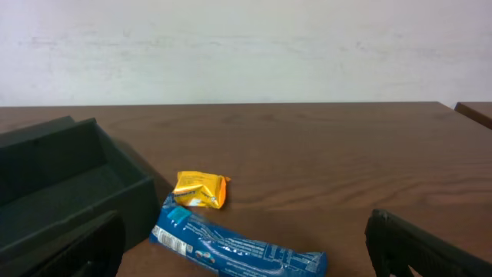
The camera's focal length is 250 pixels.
**Nudging the dark box seen at (71, 178) so it sits further from the image's vertical centre line means moving it which way, right or left? Answer in JSON.**
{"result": "left"}

**If the photo were mistakenly rotated 180 degrees and then flipped left-to-right, which side of centre would the dark box seen at (71, 178) be on, left or right? Answer in JSON.**
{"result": "left"}

